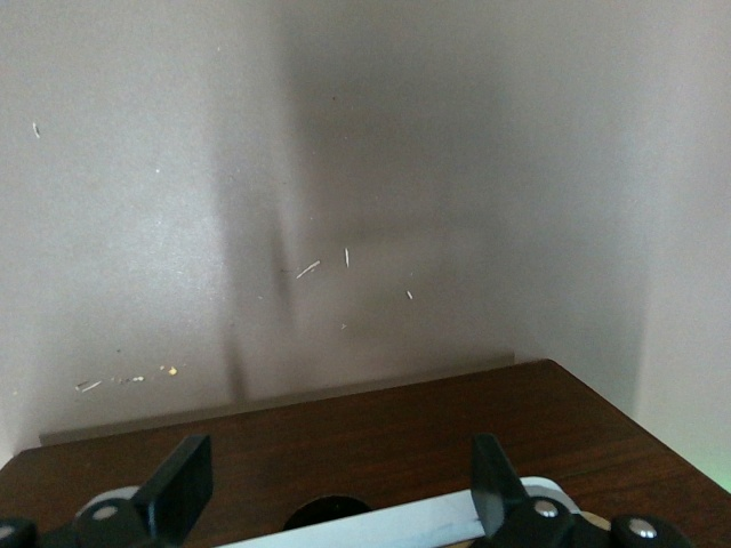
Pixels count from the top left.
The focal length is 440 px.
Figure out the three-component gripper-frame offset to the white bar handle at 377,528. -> About 0.013 m right, 0.026 m down and 0.010 m back.
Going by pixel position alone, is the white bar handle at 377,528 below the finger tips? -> Yes.
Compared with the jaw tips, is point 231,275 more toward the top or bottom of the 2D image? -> Point 231,275 is closer to the top edge than the jaw tips.
